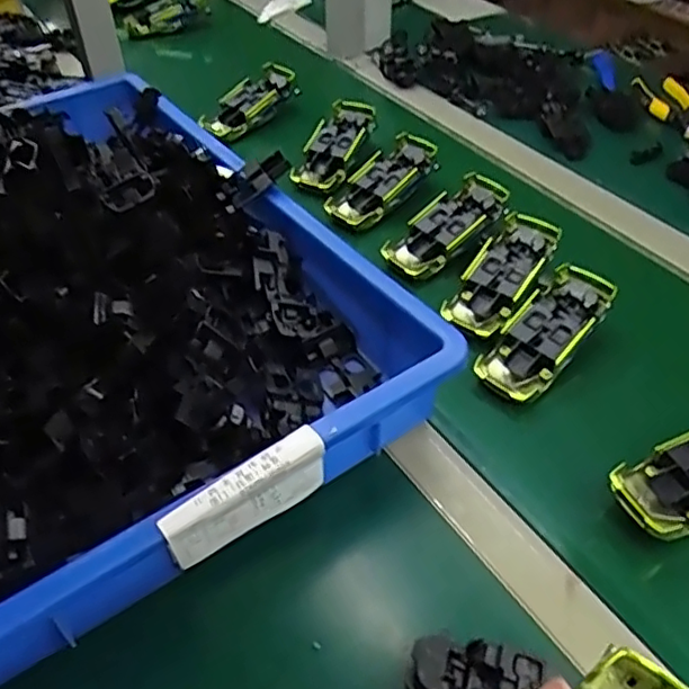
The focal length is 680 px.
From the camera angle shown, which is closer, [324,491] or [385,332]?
[324,491]

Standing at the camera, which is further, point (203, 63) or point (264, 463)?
point (203, 63)

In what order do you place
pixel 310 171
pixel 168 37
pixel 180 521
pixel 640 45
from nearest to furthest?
pixel 180 521, pixel 310 171, pixel 168 37, pixel 640 45

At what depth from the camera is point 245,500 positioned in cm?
39.1

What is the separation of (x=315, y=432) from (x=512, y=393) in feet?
0.62

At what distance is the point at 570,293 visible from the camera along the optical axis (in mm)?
561

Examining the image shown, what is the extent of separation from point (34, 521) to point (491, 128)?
0.67m

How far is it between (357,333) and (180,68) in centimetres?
74.4

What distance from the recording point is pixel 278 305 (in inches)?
20.33

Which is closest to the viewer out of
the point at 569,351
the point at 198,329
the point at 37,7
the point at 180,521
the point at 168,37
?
the point at 180,521

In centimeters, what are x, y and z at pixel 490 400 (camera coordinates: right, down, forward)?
(11.3, 4.3, 52.7)

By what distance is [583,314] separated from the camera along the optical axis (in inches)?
21.47

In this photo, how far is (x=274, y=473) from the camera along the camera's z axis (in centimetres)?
38.3

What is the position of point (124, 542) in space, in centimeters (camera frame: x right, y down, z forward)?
(-11.3, 10.1, 34.8)

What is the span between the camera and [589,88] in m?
0.87

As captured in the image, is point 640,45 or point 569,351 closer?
point 569,351

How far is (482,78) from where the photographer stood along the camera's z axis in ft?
2.94

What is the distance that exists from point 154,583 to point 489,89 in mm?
735

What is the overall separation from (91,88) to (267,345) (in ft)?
1.44

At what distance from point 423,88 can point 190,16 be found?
16.36 inches

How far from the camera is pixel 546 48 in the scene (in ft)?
3.16

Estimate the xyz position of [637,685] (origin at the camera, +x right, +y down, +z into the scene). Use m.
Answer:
(0.115, 0.134, 0.266)

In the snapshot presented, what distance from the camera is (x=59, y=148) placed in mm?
476
